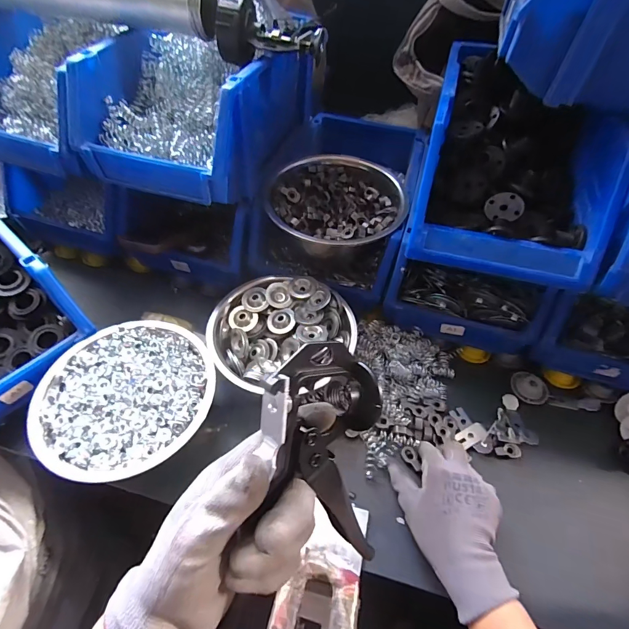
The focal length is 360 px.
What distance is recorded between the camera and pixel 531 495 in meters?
0.43

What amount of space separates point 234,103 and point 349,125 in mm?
364

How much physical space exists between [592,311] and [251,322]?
464 mm

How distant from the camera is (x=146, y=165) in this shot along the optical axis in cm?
43.4

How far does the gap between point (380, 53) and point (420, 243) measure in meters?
0.61

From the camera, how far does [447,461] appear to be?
1.243 ft

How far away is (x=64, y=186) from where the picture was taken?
1.983 ft

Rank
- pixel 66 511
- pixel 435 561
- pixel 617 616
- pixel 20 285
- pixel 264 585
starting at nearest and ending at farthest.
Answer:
pixel 264 585, pixel 435 561, pixel 617 616, pixel 20 285, pixel 66 511

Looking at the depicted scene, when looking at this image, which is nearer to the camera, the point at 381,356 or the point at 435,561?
the point at 435,561

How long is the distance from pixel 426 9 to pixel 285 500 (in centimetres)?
68.7

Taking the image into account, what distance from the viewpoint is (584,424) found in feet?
1.56

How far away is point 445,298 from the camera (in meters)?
0.48

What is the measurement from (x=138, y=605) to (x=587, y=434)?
1.716 feet

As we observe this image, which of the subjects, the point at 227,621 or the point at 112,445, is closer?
the point at 112,445

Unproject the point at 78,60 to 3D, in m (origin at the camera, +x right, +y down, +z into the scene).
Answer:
(-0.263, -0.283, 0.401)

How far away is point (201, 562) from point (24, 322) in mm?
433

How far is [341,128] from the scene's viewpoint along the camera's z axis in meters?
0.68

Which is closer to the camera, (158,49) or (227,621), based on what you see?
(227,621)

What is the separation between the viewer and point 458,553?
328mm

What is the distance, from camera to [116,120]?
0.44 meters

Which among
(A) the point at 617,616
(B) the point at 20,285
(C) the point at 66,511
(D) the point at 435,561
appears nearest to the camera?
(D) the point at 435,561

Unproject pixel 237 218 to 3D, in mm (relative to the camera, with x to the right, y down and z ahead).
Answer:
(-105, -130, 490)

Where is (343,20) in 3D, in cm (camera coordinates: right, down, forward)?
(5.9, -59.8, 73.2)
